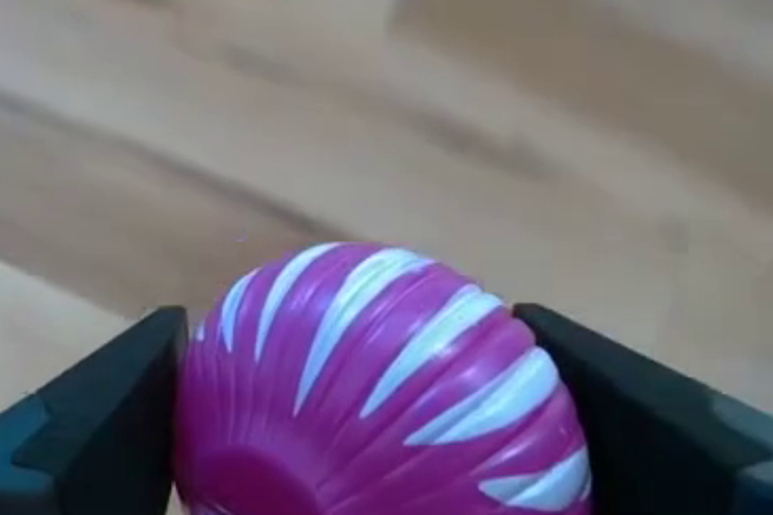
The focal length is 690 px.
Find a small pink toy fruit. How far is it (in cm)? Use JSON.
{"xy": [382, 450], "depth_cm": 6.8}
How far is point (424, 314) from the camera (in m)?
0.073
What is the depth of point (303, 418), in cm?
7.1
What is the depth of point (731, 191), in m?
0.184
